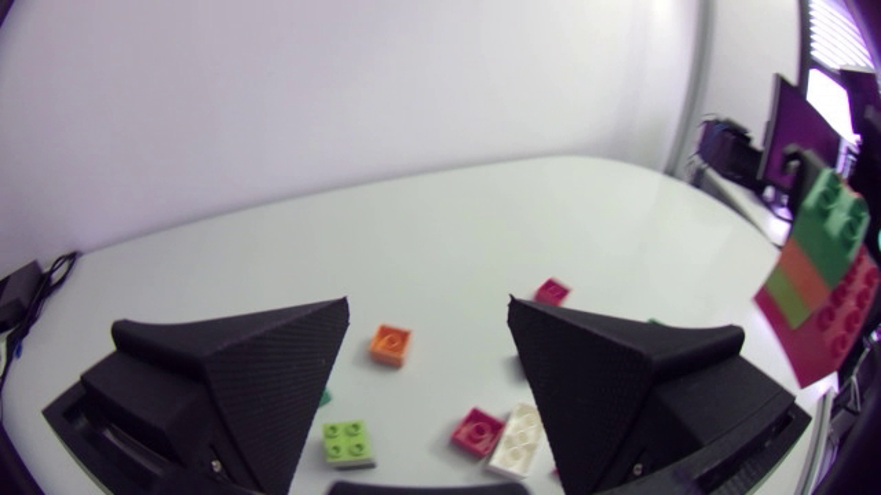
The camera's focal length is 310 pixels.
Reading the picture downward from its upper edge, which comes last, the lime-green square brick located at <347, 453> or the small orange brick located at <390, 344>? the lime-green square brick
If a flash went off at the camera, which object would its light reach last, the small orange brick located at <390, 344> or the lime-green square brick located at <347, 453>? the small orange brick
